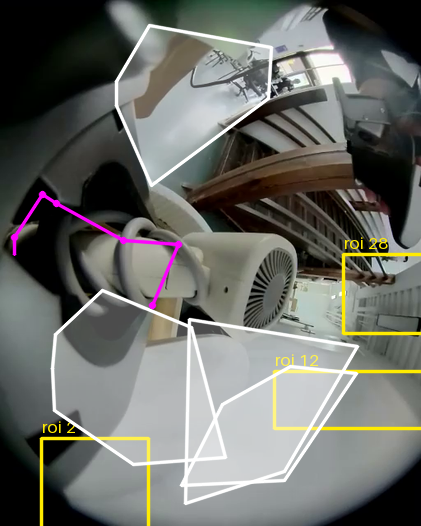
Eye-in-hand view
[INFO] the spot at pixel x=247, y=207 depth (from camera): 1.05 m
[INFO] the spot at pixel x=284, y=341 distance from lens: 1.65 m
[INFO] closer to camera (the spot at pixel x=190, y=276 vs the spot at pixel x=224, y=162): The spot at pixel x=190, y=276
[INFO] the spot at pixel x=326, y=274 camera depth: 1.66 m
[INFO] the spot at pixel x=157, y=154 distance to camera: 0.78 m
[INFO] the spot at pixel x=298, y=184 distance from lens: 0.46 m
